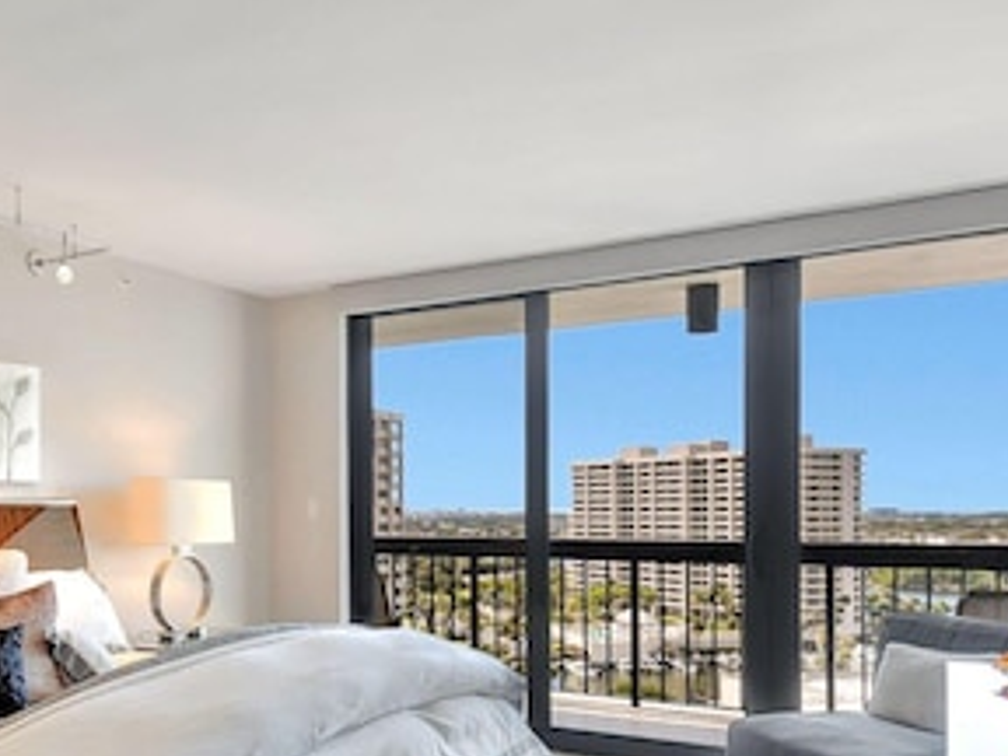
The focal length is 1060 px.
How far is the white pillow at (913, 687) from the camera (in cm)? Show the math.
Endpoints: (921, 647), (905, 726)
Real size ~ 27.7 cm
Size in the image = sqrt((921 - 905)**2 + (726 - 647)**2) = 81 px
Depth = focal length * real size / size in the image = 1060 * 27.7 / 81 = 362.5 cm
